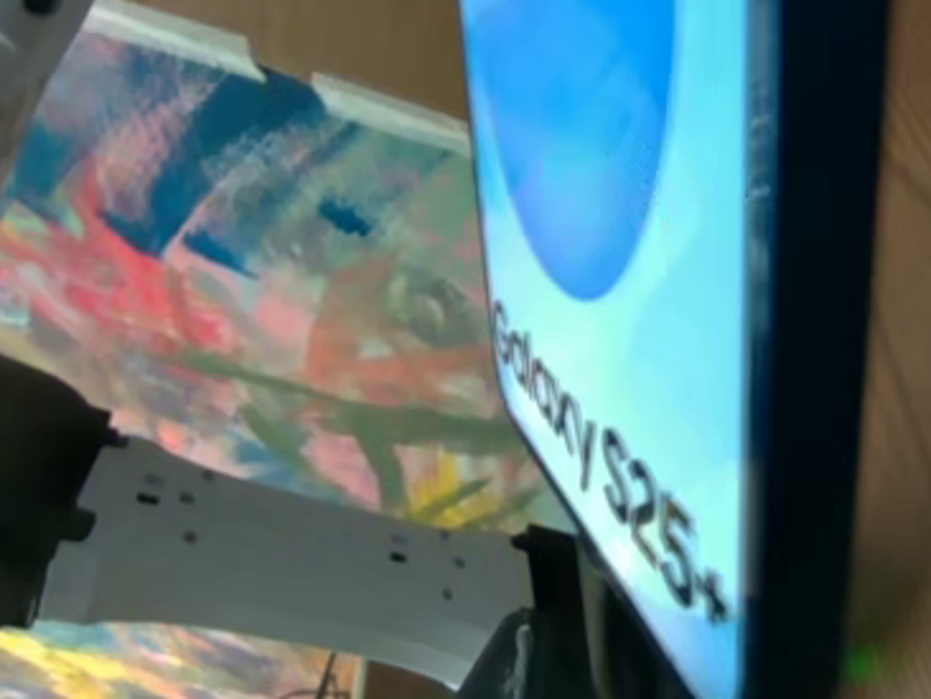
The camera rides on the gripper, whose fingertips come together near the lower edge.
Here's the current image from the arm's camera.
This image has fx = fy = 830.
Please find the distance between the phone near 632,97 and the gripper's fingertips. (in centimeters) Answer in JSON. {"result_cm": 6.4}
